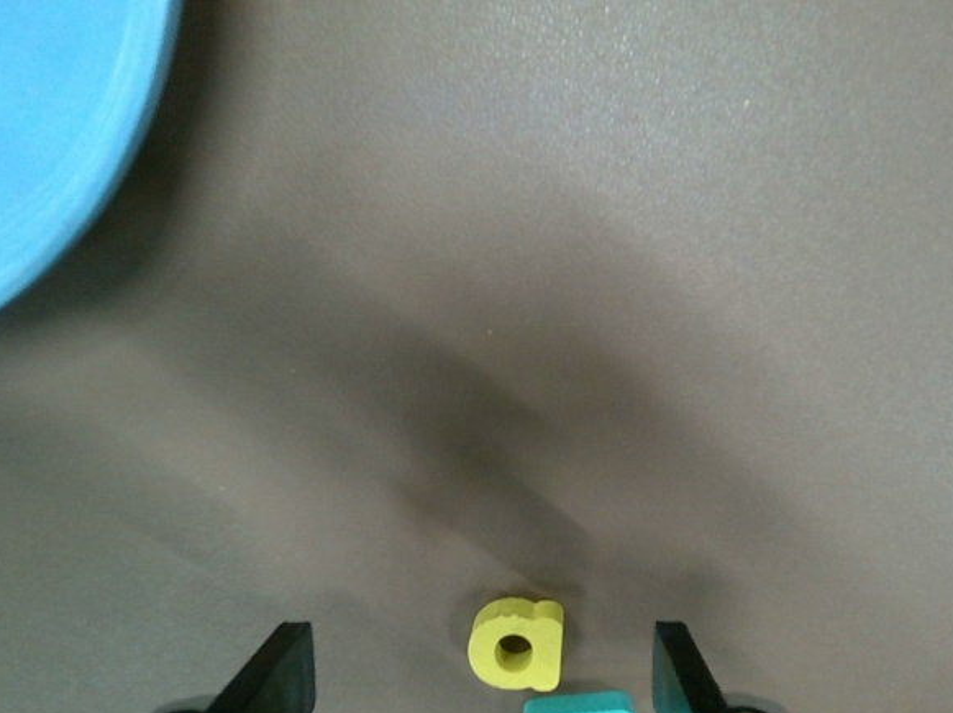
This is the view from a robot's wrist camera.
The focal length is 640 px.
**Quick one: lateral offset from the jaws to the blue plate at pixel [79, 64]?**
left by 0.077 m

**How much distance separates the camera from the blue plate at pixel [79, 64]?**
0.124 m

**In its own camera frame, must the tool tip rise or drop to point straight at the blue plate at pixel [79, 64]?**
up

